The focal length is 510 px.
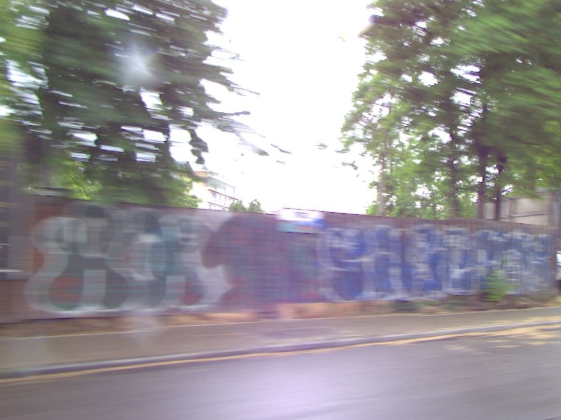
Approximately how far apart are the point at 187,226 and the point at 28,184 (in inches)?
114

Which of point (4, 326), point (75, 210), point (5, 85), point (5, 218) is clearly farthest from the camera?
point (75, 210)

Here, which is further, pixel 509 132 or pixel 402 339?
pixel 509 132

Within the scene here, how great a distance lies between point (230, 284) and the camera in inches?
418

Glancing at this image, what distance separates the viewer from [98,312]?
918 centimetres

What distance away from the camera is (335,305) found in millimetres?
11772

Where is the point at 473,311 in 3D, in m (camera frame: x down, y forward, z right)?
(2.20, 11.28, 4.36)

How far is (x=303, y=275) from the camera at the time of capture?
11534 mm

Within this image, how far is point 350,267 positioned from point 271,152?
3218 mm

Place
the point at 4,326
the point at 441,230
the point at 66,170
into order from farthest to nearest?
the point at 441,230, the point at 66,170, the point at 4,326

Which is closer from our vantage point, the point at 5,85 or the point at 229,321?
the point at 5,85

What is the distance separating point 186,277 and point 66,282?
7.27 feet

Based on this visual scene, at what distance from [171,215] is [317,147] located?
753 inches

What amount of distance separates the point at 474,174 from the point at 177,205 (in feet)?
28.7

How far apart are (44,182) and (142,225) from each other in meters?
1.82

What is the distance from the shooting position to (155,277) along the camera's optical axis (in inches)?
390

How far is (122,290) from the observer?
9582 mm

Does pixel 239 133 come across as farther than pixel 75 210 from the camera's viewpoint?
Yes

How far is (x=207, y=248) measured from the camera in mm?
10479

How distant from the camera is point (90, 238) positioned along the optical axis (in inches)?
369

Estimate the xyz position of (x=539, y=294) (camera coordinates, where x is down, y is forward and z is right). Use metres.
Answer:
(2.47, 15.25, 7.93)

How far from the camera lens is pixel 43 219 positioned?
903cm

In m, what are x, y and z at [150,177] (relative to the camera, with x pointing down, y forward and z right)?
(-0.59, 9.93, -2.48)
